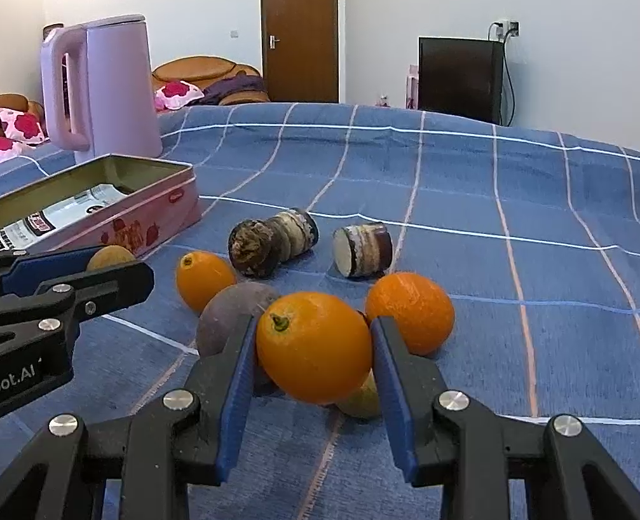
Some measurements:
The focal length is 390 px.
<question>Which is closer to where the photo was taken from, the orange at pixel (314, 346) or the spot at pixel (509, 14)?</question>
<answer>orange at pixel (314, 346)</answer>
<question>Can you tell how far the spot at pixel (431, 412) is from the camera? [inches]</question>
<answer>3.0</answer>
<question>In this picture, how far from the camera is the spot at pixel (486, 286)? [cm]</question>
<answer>24.5</answer>
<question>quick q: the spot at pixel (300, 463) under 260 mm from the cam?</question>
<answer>Yes.</answer>
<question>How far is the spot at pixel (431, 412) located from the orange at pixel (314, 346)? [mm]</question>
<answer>40</answer>
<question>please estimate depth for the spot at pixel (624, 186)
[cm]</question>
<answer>34.5</answer>
